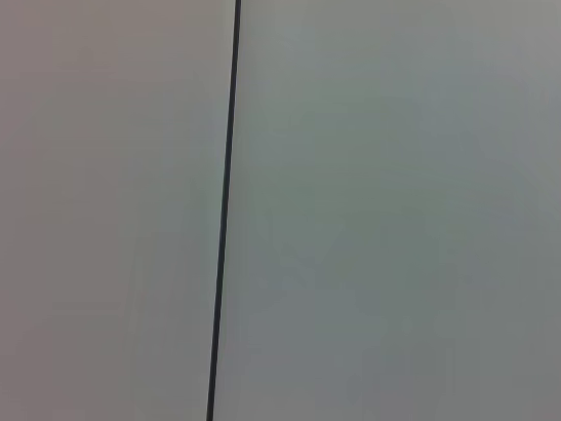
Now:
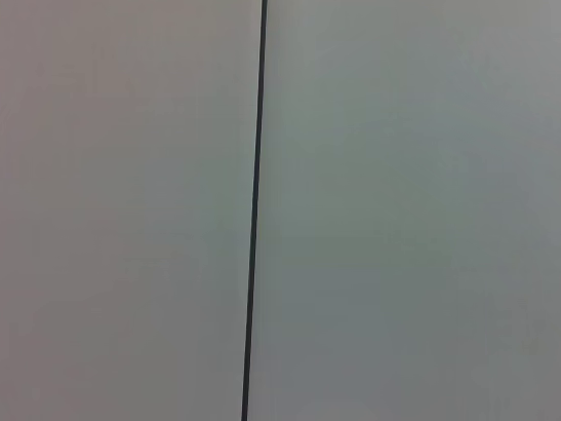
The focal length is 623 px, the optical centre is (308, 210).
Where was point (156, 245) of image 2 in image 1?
[118, 186]
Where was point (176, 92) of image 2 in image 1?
[142, 20]
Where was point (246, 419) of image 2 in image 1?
[214, 372]
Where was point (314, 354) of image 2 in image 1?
[288, 306]
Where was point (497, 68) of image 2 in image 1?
[492, 7]
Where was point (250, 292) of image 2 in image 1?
[221, 240]
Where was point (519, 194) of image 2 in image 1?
[509, 142]
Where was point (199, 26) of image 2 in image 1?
out of view
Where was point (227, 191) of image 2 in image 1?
[197, 131]
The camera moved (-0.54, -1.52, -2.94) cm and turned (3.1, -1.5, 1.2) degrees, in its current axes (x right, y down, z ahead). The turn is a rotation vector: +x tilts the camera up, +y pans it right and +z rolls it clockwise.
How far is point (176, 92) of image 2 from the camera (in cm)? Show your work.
In image 1: (142, 20)
Lens distortion: small
Corrected for the turn = (142, 20) rotated by (-3.1, 1.5, -1.2) degrees = (158, 61)
Shift in y = 61 − 92 = -31 px
Pixels from centre = 61 − 210 = -149 px
Depth = (focal length × move down − pixels from centre × move ahead) / shift = (623 × (-1.52) − (-149) × (-2.94)) / (-31) = (-946.96 − 438.06) / (-31) = -1385.02 / (-31) = 44.7 cm
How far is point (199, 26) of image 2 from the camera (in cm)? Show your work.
In image 1: out of view, so can't triangulate
Estimated depth ≈ 46.7 cm
